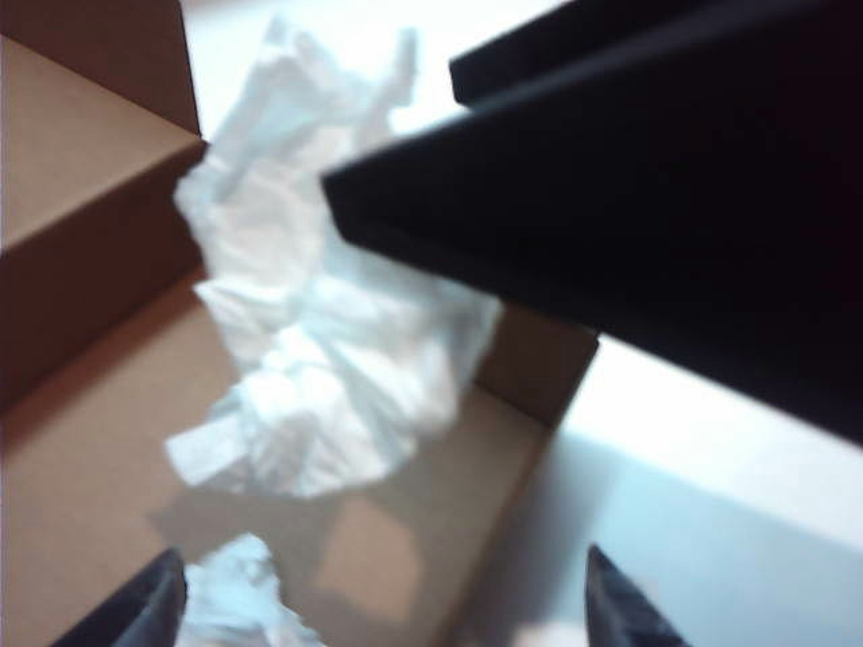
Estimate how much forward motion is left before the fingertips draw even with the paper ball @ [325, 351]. ~1.6 inches.
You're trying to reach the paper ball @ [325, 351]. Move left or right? Left.
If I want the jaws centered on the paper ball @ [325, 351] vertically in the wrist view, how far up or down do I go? 0.6 inches up.
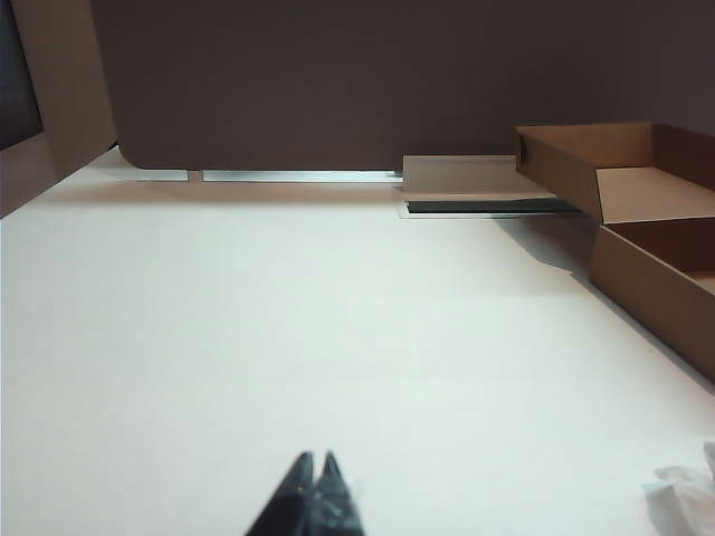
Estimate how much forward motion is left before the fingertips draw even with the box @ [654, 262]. ~12.1 inches.
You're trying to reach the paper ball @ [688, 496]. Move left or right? Right.
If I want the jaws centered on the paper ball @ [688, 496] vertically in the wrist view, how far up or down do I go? 5.8 inches down.
